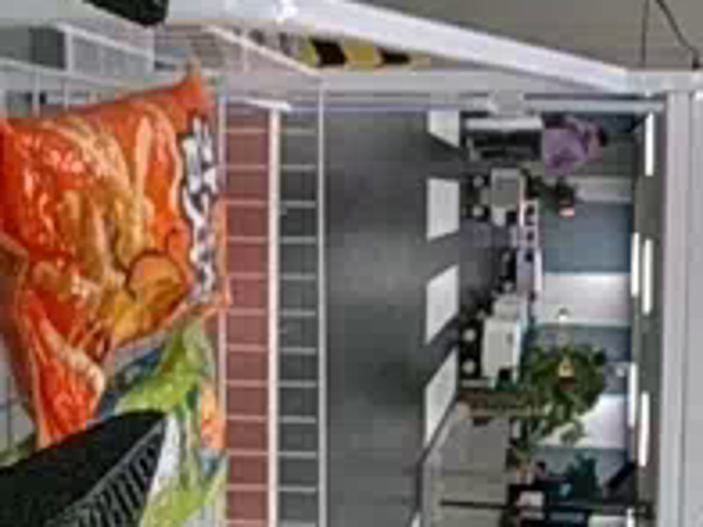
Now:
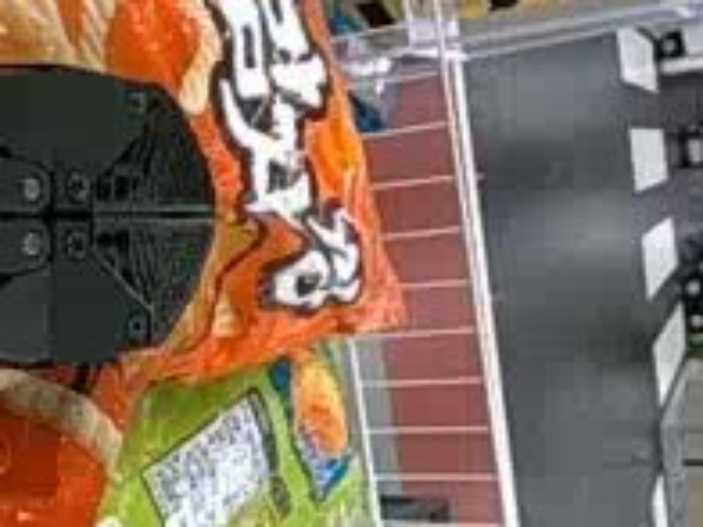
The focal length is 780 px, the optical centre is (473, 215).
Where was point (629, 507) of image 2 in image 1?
out of view
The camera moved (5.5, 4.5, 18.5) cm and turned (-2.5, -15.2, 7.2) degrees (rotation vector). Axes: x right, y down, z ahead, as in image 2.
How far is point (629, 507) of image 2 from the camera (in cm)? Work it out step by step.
Match in image 1: out of view, so can't triangulate
Estimated depth ≈ 565.5 cm
